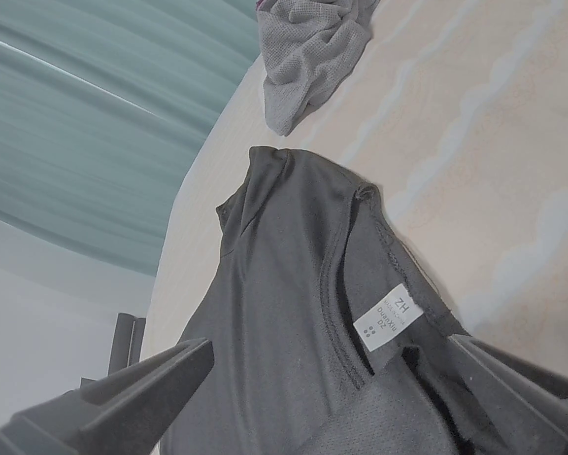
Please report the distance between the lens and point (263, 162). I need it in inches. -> Approx. 11.3 in.
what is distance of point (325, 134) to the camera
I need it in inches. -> Approx. 9.8 in.
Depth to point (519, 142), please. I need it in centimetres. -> Approx. 8.9 cm.
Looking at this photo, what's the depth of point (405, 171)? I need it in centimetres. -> Approx. 15.0 cm.
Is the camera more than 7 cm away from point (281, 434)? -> Yes.
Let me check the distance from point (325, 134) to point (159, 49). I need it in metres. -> Approx. 1.480 m.
